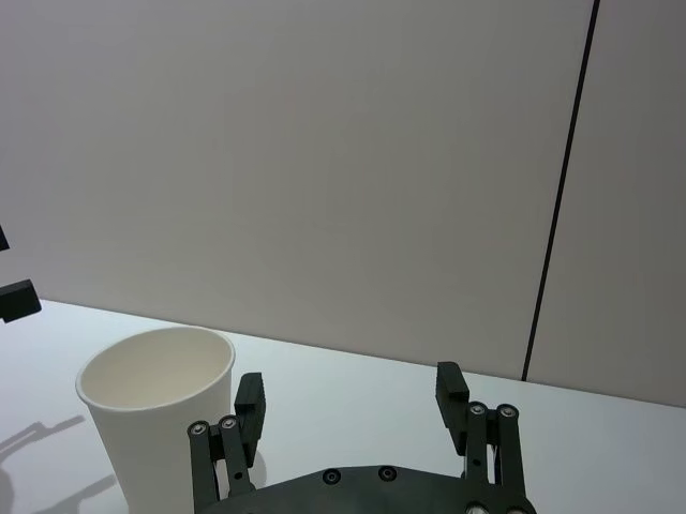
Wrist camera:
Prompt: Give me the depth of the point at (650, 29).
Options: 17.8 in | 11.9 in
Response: 11.9 in

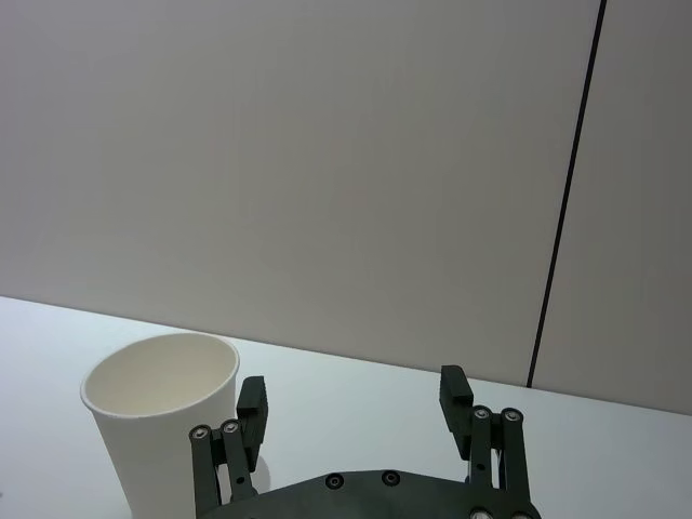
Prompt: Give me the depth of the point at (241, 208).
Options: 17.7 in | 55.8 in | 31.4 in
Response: 17.7 in

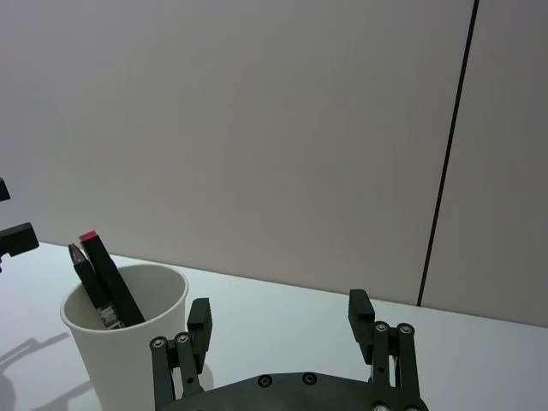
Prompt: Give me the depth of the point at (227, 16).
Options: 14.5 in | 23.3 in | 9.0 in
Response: 14.5 in

